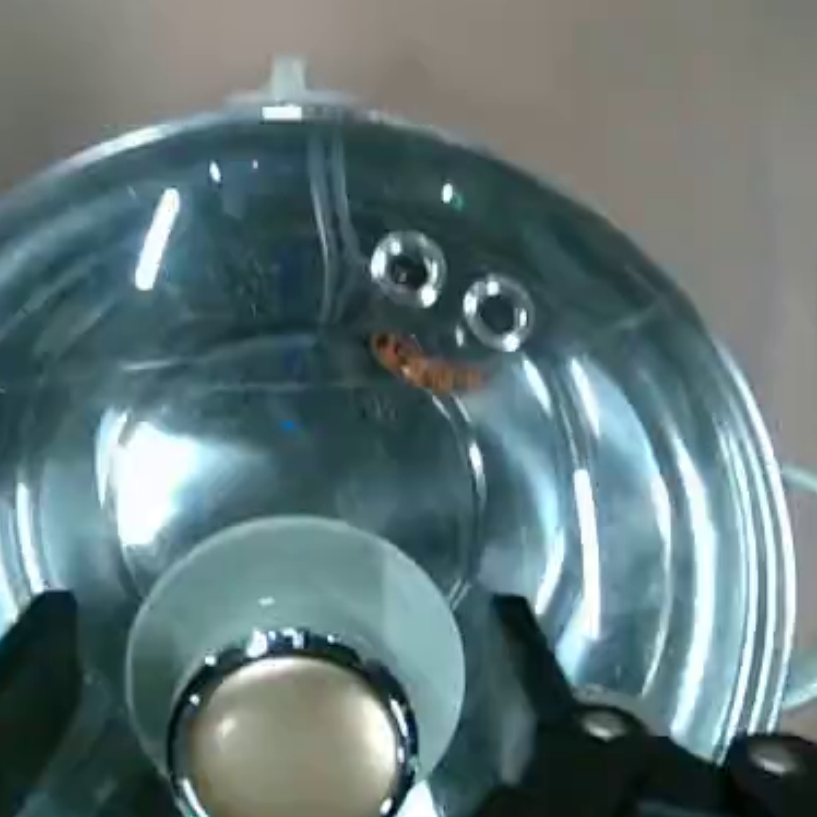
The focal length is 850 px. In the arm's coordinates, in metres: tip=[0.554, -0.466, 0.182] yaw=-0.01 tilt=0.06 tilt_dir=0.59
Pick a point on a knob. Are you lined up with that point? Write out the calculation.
Knob: at (295, 750)
Spot straight below the gripper: (286, 621)
Gap right in the picture ~ 0.001 m
Gap up in the picture ~ -0.019 m
Picture right, in the arm's axes = (cos(yaw), sin(yaw)) = (cos(-0.01), sin(-0.01)) = (1.000, -0.010)
Picture up, in the arm's axes = (-sin(yaw), cos(yaw)) = (0.010, 1.000)
Move = gap right * picture right + gap up * picture up = 0.001 * (1.000, -0.010) + (-0.019) * (0.010, 1.000) = (0.001, -0.019) m
New position = tip + move = (0.554, -0.466) + (0.001, -0.019) = (0.555, -0.485) m
Length of the move = sqrt(0.001**2 + (-0.019)**2) = 0.019 m
Lined up (within 0.02 m)? 0.019 < 0.02, so yes
